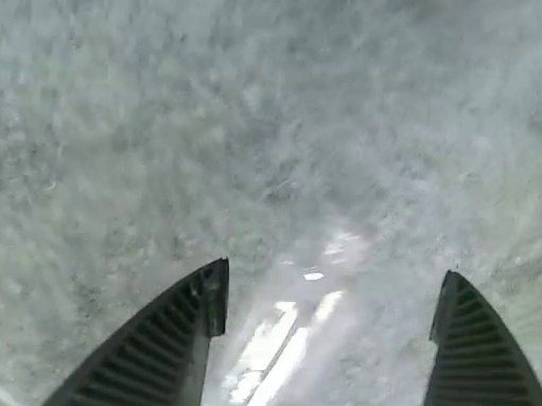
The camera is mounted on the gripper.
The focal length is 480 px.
Ranking pixel (279, 317) and pixel (390, 84) by depth, the farther comes out as pixel (279, 317).
The estimated depth of pixel (481, 401) from the camera is 8.4 cm.
The 3D distance between pixel (279, 317) and pixel (14, 210) comes to 12.0 cm.
From pixel (481, 401) to pixel (415, 200) it is 12.3 cm.
From the lens, pixel (60, 71) is about 18.1 cm away.
